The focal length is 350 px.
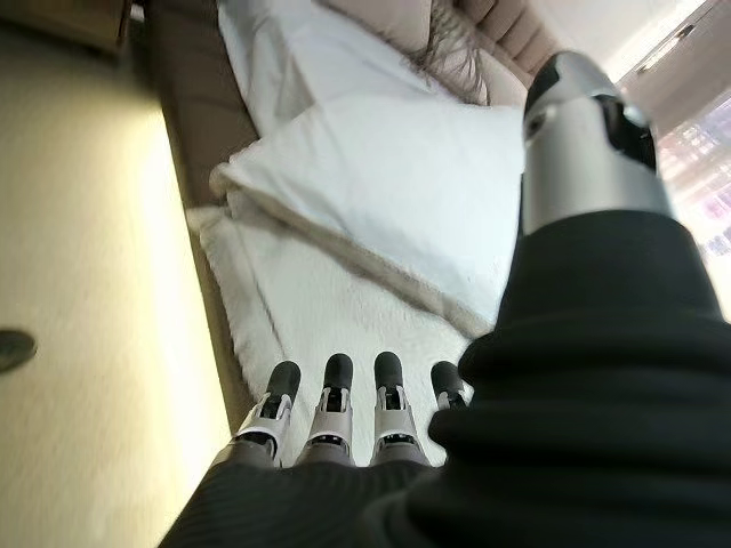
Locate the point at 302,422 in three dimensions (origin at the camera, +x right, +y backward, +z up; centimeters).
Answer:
(-5.4, -34.8, -14.4)

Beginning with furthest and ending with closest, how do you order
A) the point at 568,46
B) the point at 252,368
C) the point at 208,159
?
1. the point at 568,46
2. the point at 208,159
3. the point at 252,368

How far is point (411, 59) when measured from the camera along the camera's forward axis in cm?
116.2

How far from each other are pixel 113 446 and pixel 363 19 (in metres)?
1.179

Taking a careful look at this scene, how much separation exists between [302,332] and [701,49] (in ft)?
9.947

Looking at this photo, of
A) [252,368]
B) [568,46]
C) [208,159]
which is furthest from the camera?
[568,46]

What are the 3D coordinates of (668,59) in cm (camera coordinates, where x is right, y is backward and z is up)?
(195.0, -215.8, 136.8)

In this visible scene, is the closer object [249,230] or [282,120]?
[249,230]

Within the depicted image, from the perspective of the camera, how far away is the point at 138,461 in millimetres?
488

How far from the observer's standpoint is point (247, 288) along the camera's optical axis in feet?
1.435

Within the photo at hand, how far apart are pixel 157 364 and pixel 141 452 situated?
12.9 cm

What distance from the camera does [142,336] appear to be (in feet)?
1.886

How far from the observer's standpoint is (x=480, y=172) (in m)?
0.522

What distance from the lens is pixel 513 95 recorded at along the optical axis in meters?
1.534

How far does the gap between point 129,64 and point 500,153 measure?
36.62 inches

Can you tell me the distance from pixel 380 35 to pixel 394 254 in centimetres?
98.6

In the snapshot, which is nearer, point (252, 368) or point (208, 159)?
point (252, 368)

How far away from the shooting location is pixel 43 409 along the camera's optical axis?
0.463 meters

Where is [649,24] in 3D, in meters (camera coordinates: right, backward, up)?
(1.701, -2.003, 1.478)

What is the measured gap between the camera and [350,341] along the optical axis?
390mm

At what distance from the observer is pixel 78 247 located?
0.596 metres

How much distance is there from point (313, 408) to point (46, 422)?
38.2cm
